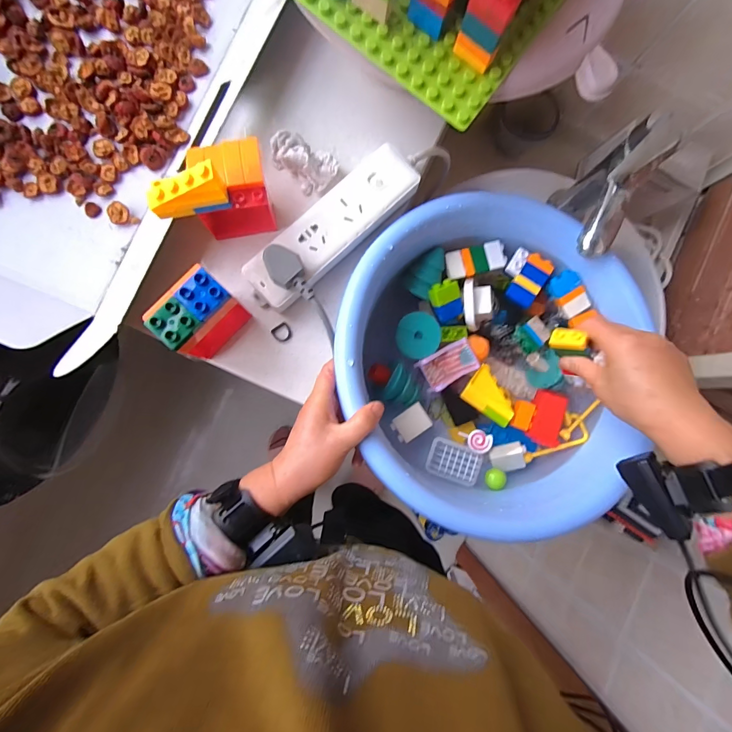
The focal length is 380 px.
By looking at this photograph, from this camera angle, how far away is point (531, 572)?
0.894 metres

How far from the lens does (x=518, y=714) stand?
0.211 meters

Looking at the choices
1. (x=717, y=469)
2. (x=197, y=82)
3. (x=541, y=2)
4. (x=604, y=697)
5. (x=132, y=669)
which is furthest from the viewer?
(x=604, y=697)

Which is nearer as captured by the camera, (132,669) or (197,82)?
(132,669)

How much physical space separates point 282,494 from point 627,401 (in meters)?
0.310

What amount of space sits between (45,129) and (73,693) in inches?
18.69

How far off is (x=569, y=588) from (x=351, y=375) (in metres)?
0.753

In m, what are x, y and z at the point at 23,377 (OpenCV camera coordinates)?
(-0.592, 0.020, 0.657)

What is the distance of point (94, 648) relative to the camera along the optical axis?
0.228 metres

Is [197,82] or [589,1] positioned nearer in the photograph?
[589,1]

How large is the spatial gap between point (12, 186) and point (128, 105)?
0.452ft

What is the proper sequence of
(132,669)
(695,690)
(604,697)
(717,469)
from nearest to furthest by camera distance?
(132,669) < (717,469) < (695,690) < (604,697)

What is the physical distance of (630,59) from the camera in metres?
0.548

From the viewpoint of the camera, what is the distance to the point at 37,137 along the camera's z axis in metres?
0.374

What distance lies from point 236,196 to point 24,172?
0.225 metres

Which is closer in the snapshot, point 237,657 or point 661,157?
point 237,657

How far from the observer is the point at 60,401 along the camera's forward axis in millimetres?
728

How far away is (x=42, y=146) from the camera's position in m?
0.374

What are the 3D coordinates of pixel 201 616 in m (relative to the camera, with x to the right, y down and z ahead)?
(-0.114, 0.173, 0.264)

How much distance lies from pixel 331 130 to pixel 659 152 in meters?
0.326

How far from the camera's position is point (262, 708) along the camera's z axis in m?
0.194

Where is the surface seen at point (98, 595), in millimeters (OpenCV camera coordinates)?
(-199, 170, 283)

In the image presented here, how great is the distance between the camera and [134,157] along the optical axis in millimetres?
385
